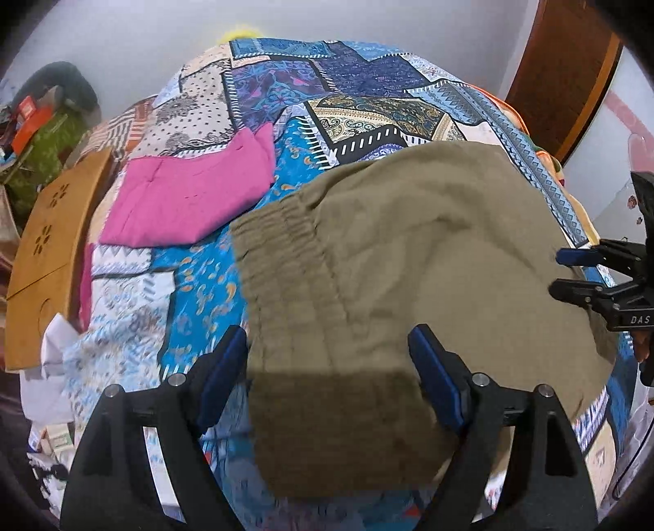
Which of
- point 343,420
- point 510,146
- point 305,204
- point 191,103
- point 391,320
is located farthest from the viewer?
point 191,103

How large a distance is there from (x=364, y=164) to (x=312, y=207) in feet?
0.182

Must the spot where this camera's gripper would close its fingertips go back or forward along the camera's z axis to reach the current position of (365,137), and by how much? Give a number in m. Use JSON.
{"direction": "forward", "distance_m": 0.109}

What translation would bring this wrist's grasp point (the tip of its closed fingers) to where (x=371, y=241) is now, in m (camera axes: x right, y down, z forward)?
(0.024, -0.047, 0.004)

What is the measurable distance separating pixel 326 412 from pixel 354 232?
0.093 meters

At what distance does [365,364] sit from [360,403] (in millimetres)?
18

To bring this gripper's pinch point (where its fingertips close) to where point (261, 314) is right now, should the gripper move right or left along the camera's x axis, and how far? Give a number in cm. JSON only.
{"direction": "left", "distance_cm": 3.3}

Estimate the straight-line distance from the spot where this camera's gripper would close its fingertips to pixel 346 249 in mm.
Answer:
43

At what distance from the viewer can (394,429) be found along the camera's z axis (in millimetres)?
87

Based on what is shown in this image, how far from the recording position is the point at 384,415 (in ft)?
0.296

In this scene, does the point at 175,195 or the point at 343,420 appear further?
the point at 175,195

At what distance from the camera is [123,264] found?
0.221 m

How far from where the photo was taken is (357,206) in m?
0.147

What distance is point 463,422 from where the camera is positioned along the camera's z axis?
5.4cm

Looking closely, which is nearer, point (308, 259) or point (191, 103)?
point (308, 259)

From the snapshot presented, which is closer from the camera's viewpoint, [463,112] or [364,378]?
[364,378]

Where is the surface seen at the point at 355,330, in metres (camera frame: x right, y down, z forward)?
(0.012, 0.031, 0.111)

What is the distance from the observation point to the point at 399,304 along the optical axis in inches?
4.64

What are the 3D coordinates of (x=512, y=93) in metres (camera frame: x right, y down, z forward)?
(1.648, -1.520, 1.390)

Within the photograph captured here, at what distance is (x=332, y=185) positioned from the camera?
0.165 metres

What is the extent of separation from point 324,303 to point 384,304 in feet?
0.094

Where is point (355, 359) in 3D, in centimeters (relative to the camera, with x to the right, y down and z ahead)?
(1.2, 4.2, 10.4)

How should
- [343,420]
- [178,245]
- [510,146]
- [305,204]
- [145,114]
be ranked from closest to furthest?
[343,420] → [305,204] → [178,245] → [510,146] → [145,114]

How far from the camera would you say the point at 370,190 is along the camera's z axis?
0.509 ft

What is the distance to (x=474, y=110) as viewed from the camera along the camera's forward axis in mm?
348

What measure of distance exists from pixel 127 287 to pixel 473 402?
0.311 metres

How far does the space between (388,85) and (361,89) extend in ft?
0.204
